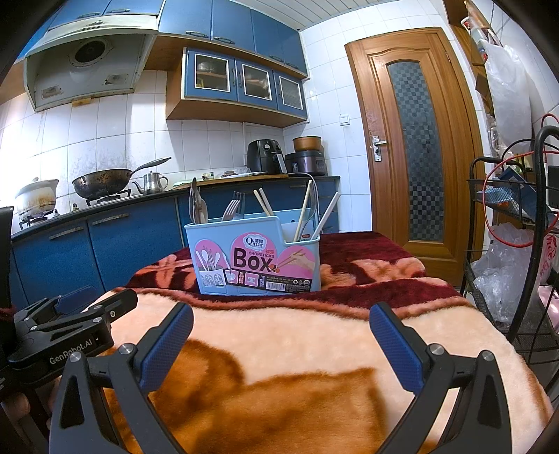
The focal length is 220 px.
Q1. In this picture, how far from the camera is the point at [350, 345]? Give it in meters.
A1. 0.170m.

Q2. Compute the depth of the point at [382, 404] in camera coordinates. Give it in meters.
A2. 0.101m.

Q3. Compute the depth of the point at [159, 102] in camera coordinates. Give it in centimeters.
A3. 102.6cm.

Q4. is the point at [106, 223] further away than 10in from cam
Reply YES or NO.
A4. YES.

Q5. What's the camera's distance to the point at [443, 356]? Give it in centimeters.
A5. 5.5cm.

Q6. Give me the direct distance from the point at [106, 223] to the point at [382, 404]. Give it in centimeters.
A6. 86.4cm.

